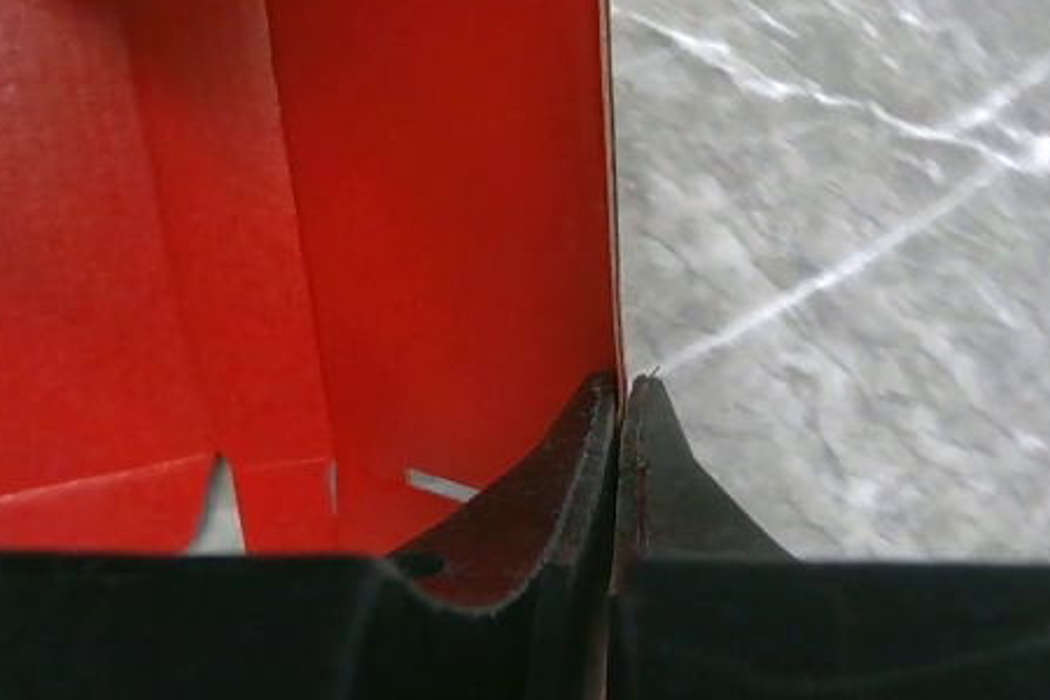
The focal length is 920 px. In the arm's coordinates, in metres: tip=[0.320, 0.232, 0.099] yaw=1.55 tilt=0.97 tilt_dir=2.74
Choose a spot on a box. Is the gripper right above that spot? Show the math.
Box: at (250, 124)
Spot straight below the gripper: (464, 356)
Offset right in the picture ≈ -0.052 m
Offset up in the picture ≈ 0.048 m
Picture right, in the arm's axes = (cos(yaw), sin(yaw)) = (cos(1.55), sin(1.55)) = (0.021, 1.000)
Picture up, in the arm's axes = (-sin(yaw), cos(yaw)) = (-1.000, 0.021)
Move = offset right * picture right + offset up * picture up = -0.052 * (0.021, 1.000) + 0.048 * (-1.000, 0.021) = (-0.049, -0.051) m
Target = tip + move = (0.320, 0.232) + (-0.049, -0.051) = (0.271, 0.181) m
Length of the move = sqrt((-0.049)^2 + (-0.051)^2) = 0.071 m
Lined up (within 0.02 m)? 0.071 >= 0.02, so no
